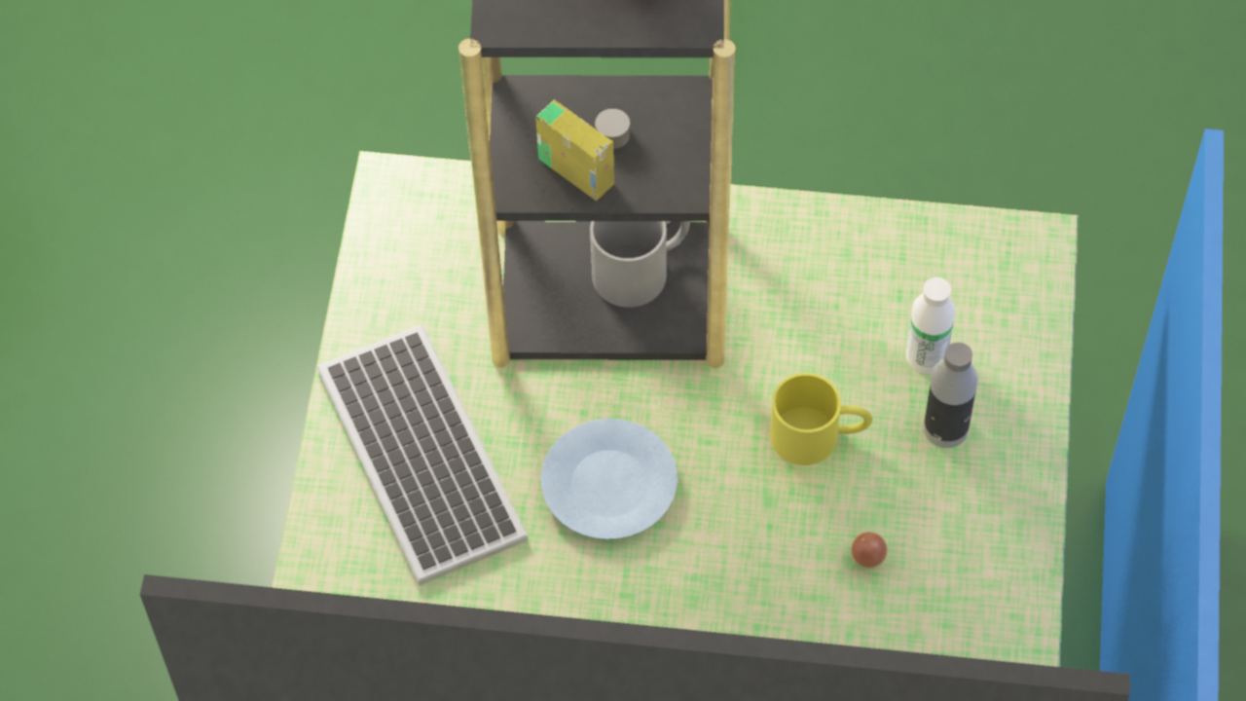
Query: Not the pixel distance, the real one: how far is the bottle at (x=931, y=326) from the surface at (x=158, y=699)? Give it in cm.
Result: 123 centimetres.
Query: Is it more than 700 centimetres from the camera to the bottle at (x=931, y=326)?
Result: Nope.
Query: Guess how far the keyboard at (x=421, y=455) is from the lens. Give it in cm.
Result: 312 centimetres.
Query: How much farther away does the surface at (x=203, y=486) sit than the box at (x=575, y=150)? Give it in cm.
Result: 96 centimetres.
